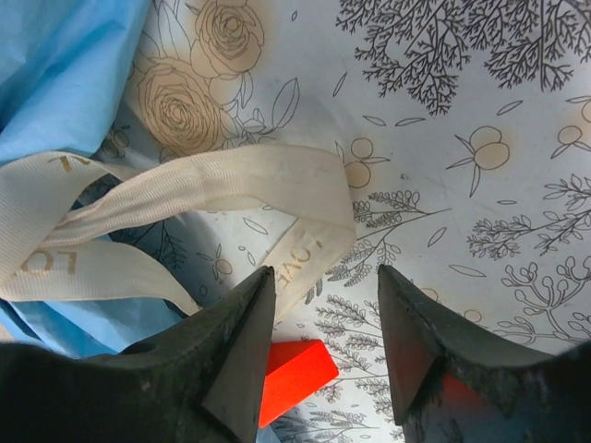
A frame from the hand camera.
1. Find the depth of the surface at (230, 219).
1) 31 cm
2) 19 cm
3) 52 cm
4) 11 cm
2
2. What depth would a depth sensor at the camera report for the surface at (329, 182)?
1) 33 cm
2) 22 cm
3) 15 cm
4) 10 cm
3
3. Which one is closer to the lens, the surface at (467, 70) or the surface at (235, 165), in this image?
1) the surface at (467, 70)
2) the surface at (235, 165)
1
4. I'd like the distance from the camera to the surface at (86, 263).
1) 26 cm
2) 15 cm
2
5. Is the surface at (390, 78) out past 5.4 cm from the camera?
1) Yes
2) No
1
